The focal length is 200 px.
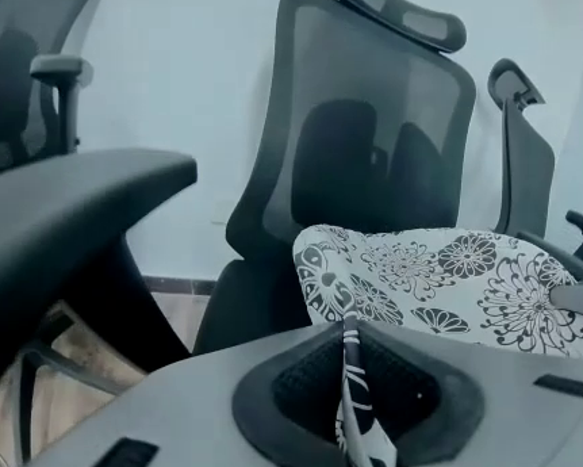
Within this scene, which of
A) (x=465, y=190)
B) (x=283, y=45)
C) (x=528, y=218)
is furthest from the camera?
(x=465, y=190)

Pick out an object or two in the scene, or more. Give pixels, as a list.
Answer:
- cushion fabric (353,406)

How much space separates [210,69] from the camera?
0.438 meters

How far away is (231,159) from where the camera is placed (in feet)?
1.867

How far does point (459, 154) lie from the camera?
13.92 inches

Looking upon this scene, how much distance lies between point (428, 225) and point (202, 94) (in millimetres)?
648

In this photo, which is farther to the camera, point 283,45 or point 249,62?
point 249,62

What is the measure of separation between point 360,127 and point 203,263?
25.74 inches

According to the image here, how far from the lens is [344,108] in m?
0.318

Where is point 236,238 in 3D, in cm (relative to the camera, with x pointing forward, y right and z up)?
(37.0, -9.8, -1.0)

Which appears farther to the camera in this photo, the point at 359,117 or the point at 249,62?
the point at 249,62

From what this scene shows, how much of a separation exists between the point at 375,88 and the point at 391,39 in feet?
0.533

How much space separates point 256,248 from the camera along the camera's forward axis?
0.379 metres

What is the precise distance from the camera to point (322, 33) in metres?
0.299

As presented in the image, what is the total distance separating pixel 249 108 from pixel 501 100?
0.946 m

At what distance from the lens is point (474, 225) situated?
802 millimetres

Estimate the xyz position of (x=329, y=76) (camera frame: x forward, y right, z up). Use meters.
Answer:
(0.309, 0.055, 0.285)

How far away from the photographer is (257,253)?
382mm
